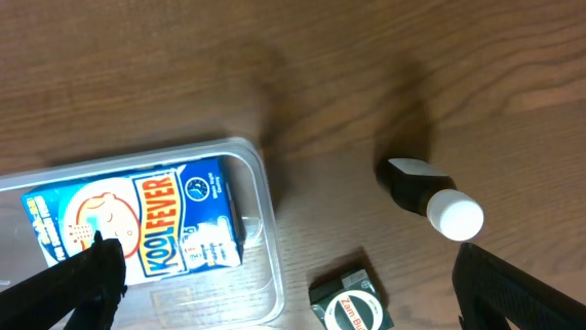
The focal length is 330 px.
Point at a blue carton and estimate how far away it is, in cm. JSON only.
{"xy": [160, 207], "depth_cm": 29.4}
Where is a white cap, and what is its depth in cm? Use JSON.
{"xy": [454, 213], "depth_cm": 21.7}
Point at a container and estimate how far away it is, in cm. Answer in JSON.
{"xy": [231, 297], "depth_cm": 34.8}
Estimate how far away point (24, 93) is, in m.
0.30
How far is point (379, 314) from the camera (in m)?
0.32
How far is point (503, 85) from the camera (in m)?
0.31
